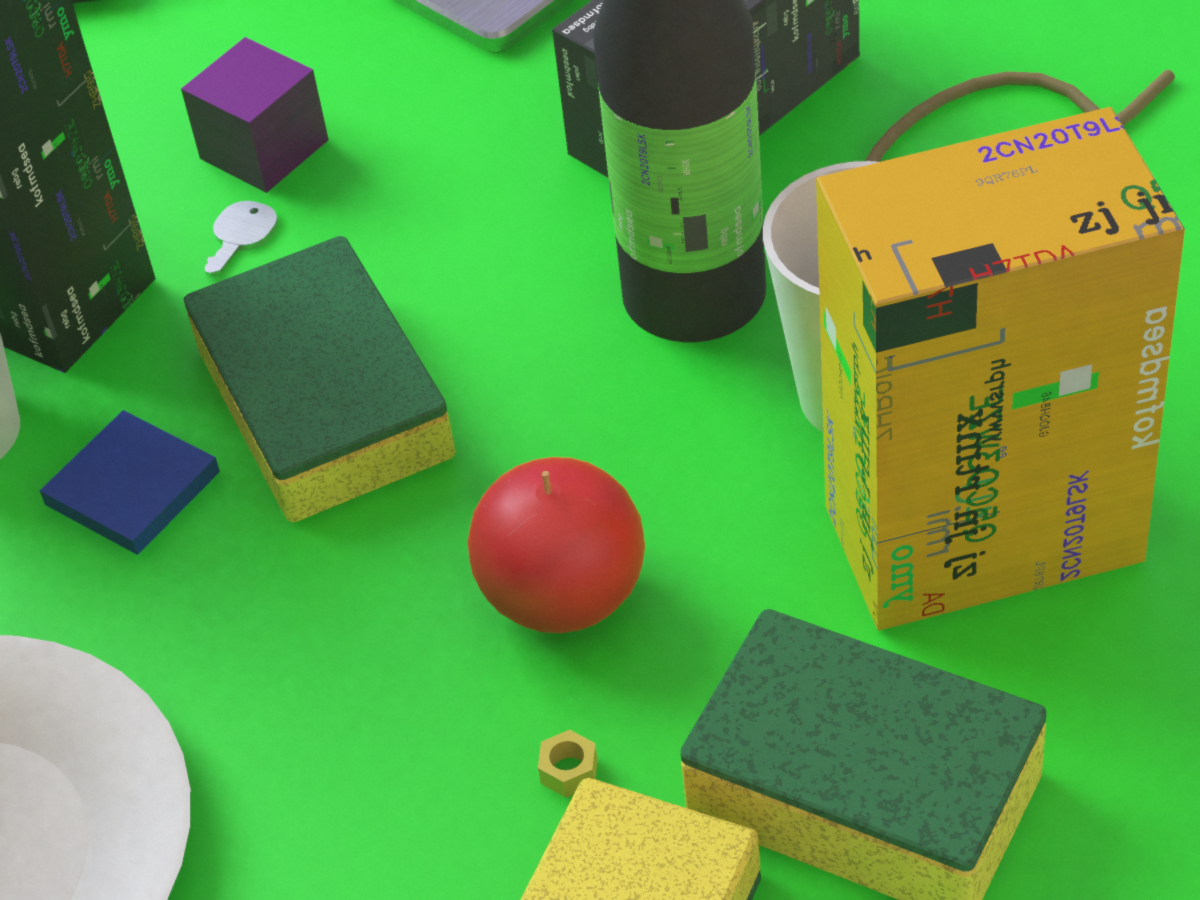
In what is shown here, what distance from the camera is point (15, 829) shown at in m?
0.905

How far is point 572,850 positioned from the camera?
2.790 ft

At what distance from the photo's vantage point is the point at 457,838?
0.892 m

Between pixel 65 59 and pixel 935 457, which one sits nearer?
pixel 935 457

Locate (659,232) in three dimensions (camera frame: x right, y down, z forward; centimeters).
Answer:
(2.3, -8.5, 99.6)

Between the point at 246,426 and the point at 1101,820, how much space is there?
0.360 metres

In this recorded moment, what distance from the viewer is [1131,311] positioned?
0.841 metres

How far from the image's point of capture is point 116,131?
1157 mm

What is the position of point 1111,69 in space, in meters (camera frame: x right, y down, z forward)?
(0.226, -0.168, 1.127)

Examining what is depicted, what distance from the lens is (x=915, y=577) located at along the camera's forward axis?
0.917m

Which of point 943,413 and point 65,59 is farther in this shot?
point 65,59

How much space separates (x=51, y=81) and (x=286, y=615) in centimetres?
22.5

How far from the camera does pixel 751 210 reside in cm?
100.4

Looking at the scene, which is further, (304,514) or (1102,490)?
(304,514)

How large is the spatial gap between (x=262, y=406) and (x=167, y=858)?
19.5 centimetres

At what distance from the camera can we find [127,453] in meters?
1.014

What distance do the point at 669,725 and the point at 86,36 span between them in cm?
49.1
